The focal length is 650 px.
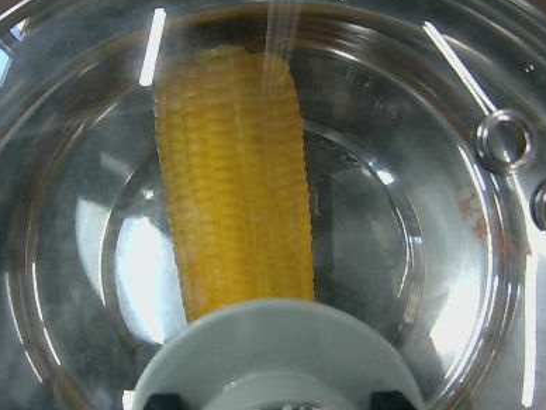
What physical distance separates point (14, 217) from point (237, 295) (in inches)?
3.08

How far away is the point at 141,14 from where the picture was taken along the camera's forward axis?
0.176 meters

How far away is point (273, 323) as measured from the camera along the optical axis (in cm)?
14.9

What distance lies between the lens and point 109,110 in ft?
0.692

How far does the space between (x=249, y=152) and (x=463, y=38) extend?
73 mm

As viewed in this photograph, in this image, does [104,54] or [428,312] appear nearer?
[104,54]

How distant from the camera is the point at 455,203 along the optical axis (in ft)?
0.800

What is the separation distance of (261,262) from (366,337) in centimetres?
7.3

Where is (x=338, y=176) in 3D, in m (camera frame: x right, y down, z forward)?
(0.027, -0.012, 0.270)

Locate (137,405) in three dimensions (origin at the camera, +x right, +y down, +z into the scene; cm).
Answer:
(-3.0, 4.4, 14.5)

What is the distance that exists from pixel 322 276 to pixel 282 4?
130mm

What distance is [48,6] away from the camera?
0.531 ft

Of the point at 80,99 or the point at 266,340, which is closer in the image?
the point at 266,340

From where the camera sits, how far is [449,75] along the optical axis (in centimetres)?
19.8

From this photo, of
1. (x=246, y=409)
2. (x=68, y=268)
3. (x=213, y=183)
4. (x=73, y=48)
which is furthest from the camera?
(x=68, y=268)

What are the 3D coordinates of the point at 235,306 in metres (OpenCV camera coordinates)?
(-0.009, 0.024, 0.152)

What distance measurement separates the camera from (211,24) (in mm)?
189

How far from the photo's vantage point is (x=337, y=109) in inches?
9.54

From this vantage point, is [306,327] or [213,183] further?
[213,183]

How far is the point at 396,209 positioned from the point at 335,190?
0.025 metres

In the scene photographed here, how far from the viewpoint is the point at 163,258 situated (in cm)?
27.4

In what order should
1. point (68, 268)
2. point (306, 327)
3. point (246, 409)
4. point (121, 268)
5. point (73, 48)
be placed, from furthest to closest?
point (121, 268), point (68, 268), point (73, 48), point (306, 327), point (246, 409)

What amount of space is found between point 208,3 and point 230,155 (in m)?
0.052
